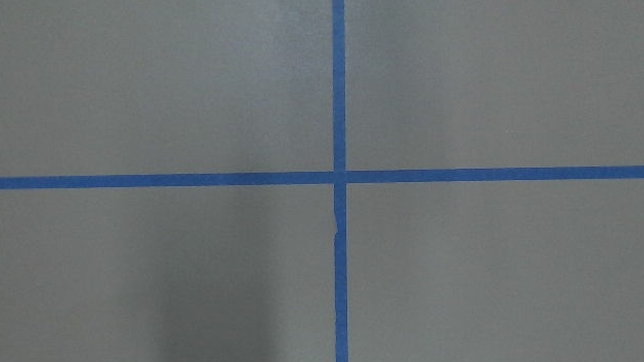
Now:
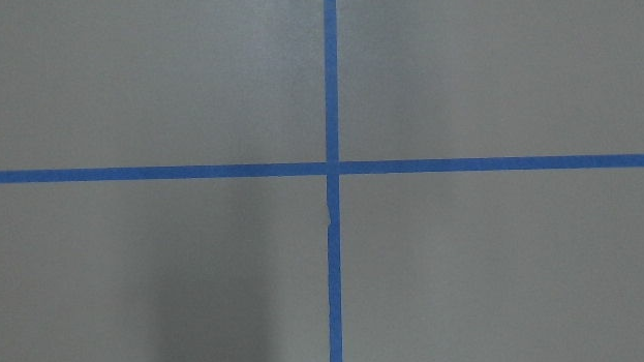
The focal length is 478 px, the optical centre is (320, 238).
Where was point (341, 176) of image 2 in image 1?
[348, 185]
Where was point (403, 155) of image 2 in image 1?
[409, 165]
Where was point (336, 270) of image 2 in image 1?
[342, 277]
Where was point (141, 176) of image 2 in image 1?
[150, 183]
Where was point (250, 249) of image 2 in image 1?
[258, 256]
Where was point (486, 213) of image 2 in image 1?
[490, 223]
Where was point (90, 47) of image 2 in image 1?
[101, 55]
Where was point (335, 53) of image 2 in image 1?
[343, 64]
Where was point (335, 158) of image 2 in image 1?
[342, 167]
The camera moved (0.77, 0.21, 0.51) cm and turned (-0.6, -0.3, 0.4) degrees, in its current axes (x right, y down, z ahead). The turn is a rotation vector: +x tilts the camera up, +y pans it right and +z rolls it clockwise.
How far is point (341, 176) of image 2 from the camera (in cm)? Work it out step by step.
Same point in image 1: (348, 185)
Lens distortion: small
With the camera's turn undone = (348, 185) rotated by (0.6, 0.3, -0.4) degrees = (350, 180)
Disparity in x = 350 − 341 = 9 px, too small to triangulate
Depth by eye ≈ 37.7 cm
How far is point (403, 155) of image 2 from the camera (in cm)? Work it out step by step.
Same point in image 1: (409, 165)
Lens distortion: small
With the camera's turn undone = (409, 165) rotated by (0.6, 0.3, -0.4) degrees = (411, 159)
Disparity in x = 411 − 403 = 8 px, too small to triangulate
Depth by eye ≈ 37.7 cm
